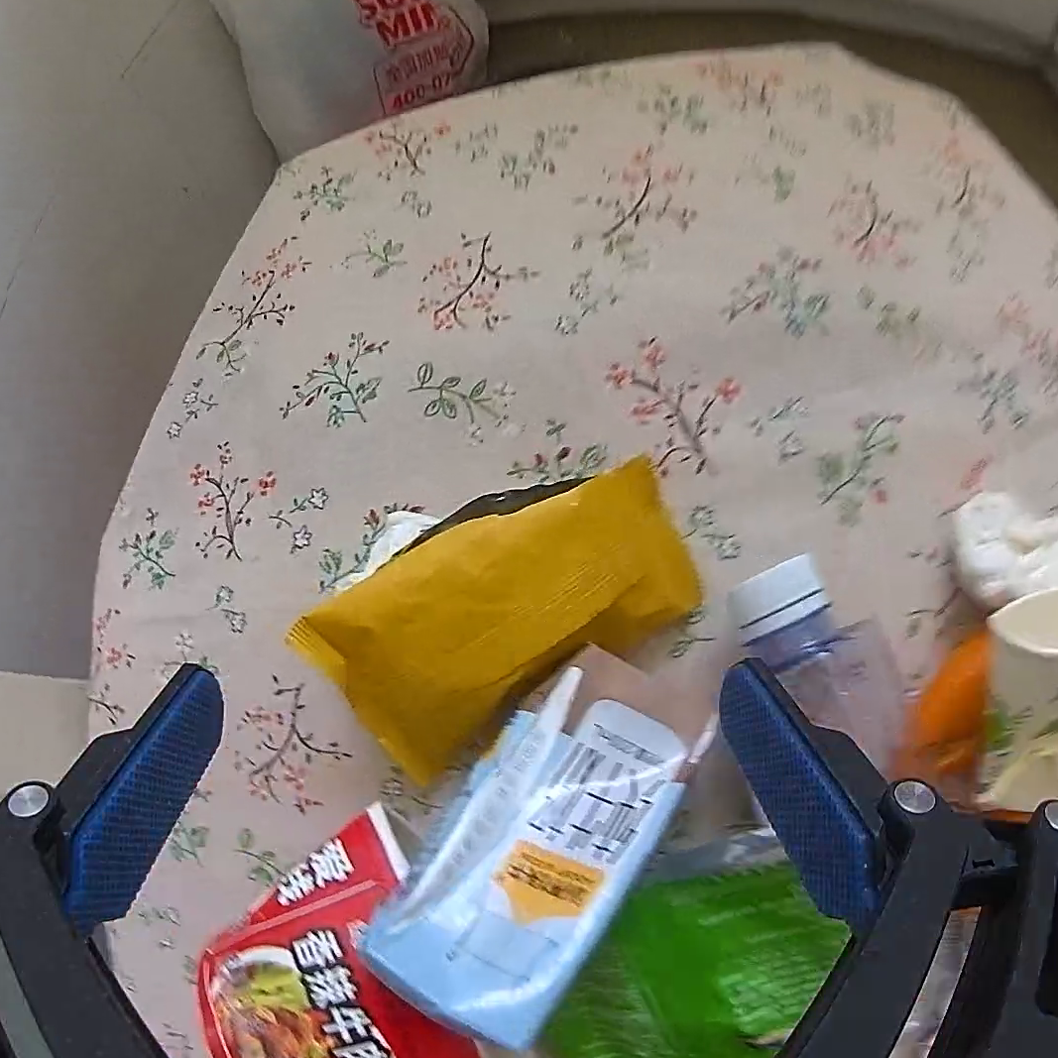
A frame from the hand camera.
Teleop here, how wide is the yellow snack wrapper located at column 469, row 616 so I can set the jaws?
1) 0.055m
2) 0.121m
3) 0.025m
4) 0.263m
1) 0.055m
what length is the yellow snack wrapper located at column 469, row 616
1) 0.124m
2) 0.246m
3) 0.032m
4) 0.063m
1) 0.124m
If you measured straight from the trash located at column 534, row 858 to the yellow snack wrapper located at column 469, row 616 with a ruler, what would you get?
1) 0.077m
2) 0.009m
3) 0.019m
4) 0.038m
1) 0.077m
